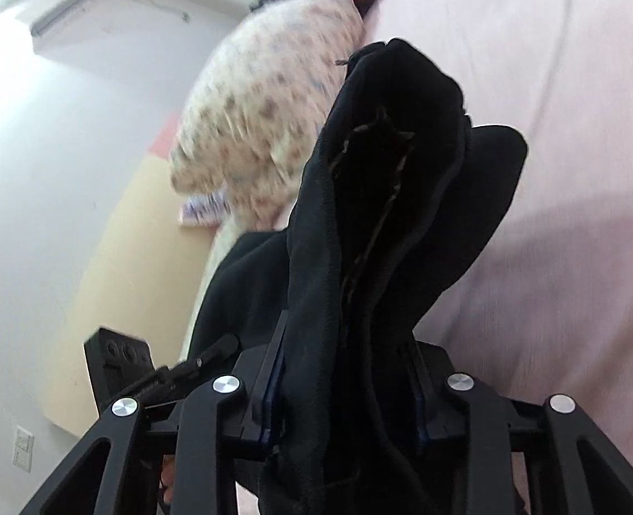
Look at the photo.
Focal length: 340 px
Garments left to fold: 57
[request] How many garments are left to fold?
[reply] 57 garments
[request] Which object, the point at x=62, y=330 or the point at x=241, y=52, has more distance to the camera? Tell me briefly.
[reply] The point at x=62, y=330 lies farther out.
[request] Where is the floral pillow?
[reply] The floral pillow is on the bed, behind the black cloth.
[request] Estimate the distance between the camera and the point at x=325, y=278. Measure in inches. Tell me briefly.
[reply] Estimated at 3.5 inches.
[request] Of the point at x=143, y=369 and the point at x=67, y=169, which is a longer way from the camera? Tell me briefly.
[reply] My answer is the point at x=67, y=169.
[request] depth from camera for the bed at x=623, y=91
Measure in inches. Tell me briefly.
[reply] Estimated at 5.0 inches.
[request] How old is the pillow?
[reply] I can't tell the pillow's age from a photo.
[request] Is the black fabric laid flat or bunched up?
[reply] Bunched up
